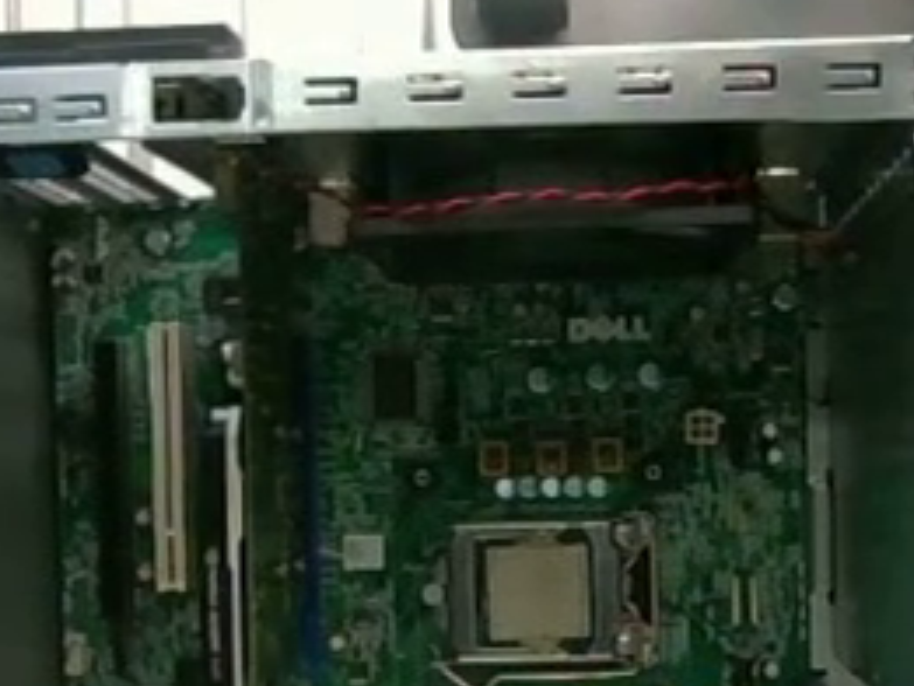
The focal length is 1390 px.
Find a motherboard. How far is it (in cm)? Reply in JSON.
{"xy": [393, 523], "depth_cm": 44.8}
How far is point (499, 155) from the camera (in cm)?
30.0
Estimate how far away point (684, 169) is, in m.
0.306
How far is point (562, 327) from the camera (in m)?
0.445
